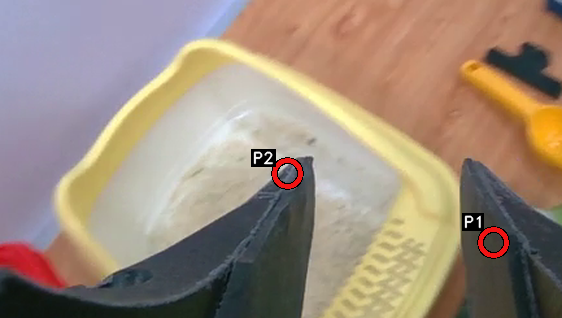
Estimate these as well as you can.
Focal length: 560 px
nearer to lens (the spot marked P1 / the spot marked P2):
the spot marked P1
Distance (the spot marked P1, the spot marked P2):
5.2 cm
